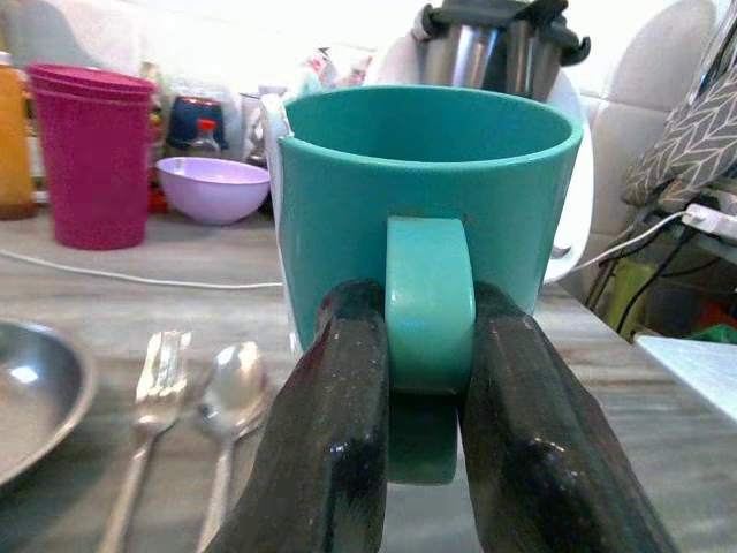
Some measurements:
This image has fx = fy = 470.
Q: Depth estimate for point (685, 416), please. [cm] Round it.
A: 37 cm
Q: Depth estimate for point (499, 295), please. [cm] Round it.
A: 8 cm
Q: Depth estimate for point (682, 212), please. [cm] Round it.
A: 65 cm
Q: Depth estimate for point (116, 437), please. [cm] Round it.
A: 24 cm
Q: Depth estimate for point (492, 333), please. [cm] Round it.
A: 7 cm
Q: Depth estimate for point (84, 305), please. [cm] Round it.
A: 36 cm
